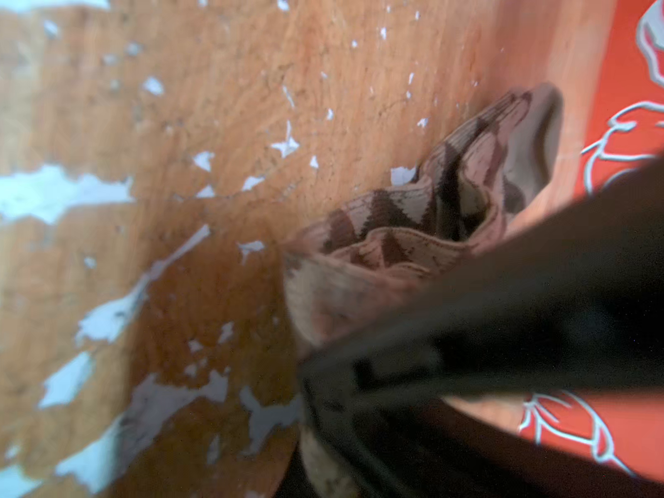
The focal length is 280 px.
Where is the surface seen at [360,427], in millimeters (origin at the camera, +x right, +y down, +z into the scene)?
(5, 30, 52)

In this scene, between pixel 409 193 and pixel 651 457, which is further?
pixel 651 457

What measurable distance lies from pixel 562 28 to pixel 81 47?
0.36 m

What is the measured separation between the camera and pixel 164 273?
2.44 inches

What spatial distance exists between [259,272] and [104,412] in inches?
1.61

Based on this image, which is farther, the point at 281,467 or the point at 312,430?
the point at 281,467

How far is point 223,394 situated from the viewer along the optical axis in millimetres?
77

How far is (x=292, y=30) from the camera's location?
0.233 ft

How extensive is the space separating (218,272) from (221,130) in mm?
31

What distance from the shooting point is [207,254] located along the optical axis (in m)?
0.07

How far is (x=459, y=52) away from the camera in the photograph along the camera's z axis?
13.0 centimetres

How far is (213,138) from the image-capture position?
0.06 m

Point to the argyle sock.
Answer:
(416, 225)

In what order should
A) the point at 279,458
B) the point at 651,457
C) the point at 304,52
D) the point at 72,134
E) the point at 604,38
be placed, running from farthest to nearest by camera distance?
the point at 604,38
the point at 651,457
the point at 279,458
the point at 304,52
the point at 72,134

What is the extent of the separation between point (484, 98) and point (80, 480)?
0.21 meters

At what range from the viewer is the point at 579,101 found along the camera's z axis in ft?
1.18

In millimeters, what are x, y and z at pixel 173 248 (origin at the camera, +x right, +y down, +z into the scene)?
(-34, 0, 62)

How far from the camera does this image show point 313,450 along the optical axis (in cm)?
6.5
